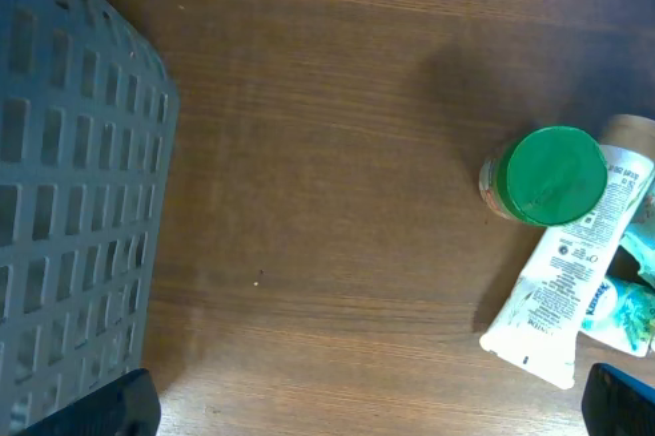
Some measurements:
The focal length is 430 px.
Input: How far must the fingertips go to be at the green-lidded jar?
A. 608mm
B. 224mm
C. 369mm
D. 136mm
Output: B.
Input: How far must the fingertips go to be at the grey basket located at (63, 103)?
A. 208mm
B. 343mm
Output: A.
